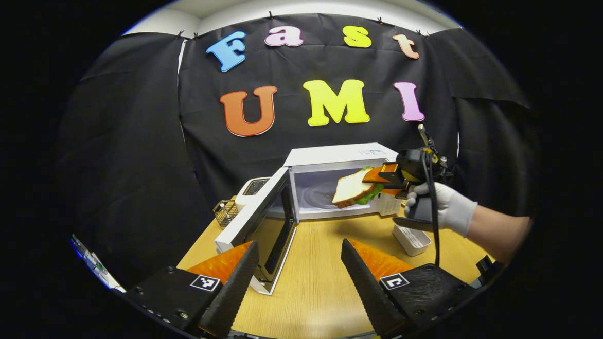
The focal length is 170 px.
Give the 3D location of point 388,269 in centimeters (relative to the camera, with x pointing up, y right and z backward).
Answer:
(-7.7, 5.9, -8.1)

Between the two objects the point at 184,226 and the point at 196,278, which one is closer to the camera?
the point at 196,278

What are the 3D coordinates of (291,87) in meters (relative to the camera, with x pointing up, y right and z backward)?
(0.491, -0.051, -0.771)

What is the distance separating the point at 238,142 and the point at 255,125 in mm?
138

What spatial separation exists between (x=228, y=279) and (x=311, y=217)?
20.63 inches

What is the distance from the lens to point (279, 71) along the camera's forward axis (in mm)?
737

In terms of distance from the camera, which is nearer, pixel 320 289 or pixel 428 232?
pixel 320 289

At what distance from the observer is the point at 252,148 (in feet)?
2.742

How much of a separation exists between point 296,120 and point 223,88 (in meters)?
0.469

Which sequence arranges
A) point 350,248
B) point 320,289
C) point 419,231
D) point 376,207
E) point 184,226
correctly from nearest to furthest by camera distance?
point 350,248
point 320,289
point 419,231
point 376,207
point 184,226

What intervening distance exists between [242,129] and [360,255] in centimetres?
84.1

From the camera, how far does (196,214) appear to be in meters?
0.785

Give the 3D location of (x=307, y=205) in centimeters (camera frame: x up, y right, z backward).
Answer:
(-15.8, 2.5, -61.9)

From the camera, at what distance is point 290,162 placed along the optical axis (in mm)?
535

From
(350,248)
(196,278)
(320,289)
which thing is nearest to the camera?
(196,278)

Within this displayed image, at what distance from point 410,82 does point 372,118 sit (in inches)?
16.44

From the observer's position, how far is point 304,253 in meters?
0.427

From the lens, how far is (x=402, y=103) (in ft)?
2.478

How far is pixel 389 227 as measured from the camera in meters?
0.478

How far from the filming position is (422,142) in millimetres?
819

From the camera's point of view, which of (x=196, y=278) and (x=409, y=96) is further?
(x=409, y=96)

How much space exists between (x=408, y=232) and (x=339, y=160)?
359mm

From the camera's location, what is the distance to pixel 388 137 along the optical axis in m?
0.822
